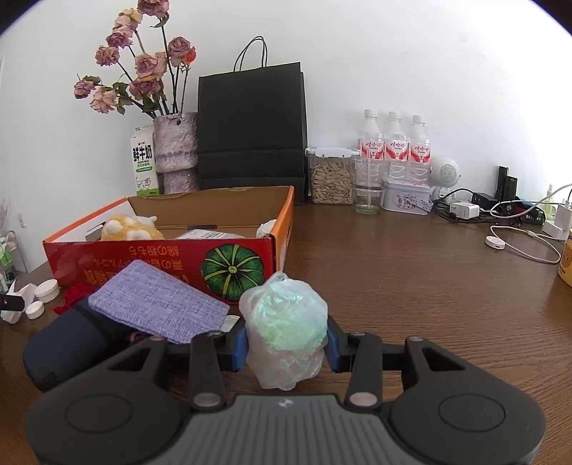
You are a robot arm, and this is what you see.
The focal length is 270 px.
The distance from the camera to the spot at pixel (98, 327) comes out to 6.1 in.
A straight line from the spot at pixel (153, 361) to the spot at pixel (98, 327) would be 5.1 in long.
The camera depth at the spot at pixel (153, 361) is 2.7 in.
Along the camera's viewing axis, the spot at pixel (311, 50) is 20.9 in out.
